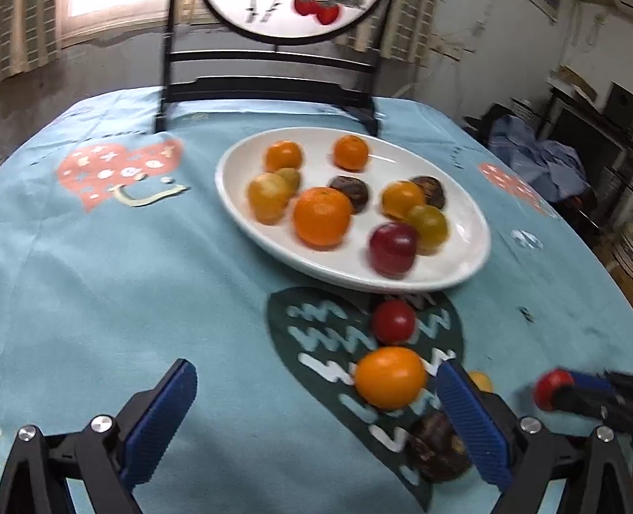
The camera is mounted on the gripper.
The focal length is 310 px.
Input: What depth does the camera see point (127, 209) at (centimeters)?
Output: The camera sees point (127, 209) at a depth of 23.3 cm.
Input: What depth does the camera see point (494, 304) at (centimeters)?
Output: The camera sees point (494, 304) at a depth of 23.6 cm.
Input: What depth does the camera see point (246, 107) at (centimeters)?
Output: The camera sees point (246, 107) at a depth of 47.5 cm.
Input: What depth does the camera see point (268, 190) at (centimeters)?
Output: The camera sees point (268, 190) at a depth of 22.5 cm.
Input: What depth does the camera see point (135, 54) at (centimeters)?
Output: The camera sees point (135, 54) at a depth of 74.2 cm.
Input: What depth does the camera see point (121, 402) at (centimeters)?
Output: The camera sees point (121, 402) at a depth of 12.7 cm.
